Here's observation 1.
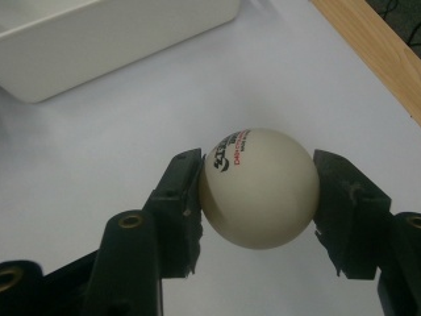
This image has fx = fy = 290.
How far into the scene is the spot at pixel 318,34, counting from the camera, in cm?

It's about 35.4 cm away.

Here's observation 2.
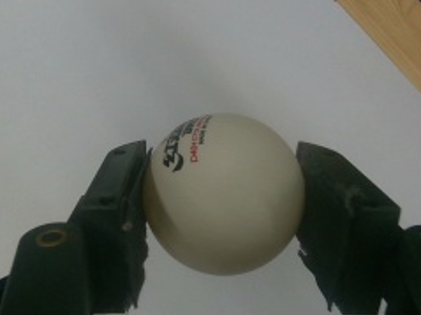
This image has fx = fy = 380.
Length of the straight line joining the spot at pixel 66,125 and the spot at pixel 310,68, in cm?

My estimate is 20.4 cm.

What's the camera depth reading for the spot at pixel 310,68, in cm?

I'd say 32.8 cm.

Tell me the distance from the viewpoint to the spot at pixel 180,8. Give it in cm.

Looks like 31.8 cm.

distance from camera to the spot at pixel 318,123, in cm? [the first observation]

31.2 cm.

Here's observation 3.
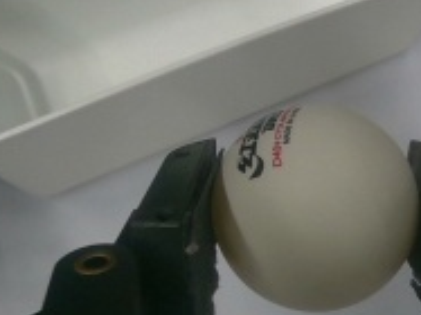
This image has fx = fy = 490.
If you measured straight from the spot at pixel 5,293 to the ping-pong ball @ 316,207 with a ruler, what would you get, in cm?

Roughly 24.7 cm.

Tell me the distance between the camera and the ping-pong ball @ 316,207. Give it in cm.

Roughly 7.7 cm.

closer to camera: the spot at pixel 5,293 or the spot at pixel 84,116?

The spot at pixel 84,116 is nearer.

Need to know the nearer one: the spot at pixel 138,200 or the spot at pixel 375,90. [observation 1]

The spot at pixel 138,200, by the look of it.

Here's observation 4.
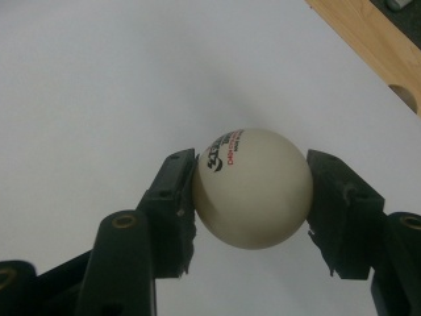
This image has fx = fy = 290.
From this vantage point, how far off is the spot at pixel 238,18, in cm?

Close to 31.5 cm.

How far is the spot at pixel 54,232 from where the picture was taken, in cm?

It's 24.3 cm away.

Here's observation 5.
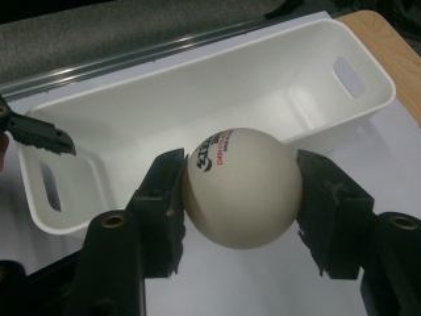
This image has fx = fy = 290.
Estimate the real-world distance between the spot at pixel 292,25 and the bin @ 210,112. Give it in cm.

My estimate is 18.2 cm.

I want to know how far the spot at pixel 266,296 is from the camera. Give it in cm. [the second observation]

It's roughly 27.1 cm from the lens.

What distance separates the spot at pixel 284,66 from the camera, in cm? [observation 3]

Depth: 25.5 cm.

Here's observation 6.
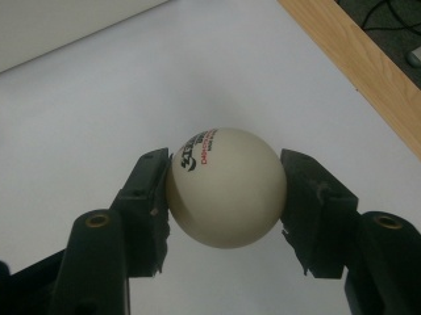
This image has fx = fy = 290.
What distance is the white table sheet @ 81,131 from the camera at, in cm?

About 27.9 cm from the camera.

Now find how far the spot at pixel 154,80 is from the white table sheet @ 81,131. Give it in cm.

Estimated: 9.5 cm.

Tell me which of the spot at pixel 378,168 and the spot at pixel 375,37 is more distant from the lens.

The spot at pixel 375,37.

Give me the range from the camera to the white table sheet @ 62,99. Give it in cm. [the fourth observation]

27.2 cm, roughly.

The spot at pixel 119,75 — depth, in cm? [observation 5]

It's 34.1 cm away.

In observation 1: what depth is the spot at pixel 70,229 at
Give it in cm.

26.8 cm or so.

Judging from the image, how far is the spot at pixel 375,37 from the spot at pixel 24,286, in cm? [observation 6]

Roughly 147.1 cm in a straight line.

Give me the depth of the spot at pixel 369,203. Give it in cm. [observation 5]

Around 6.8 cm.

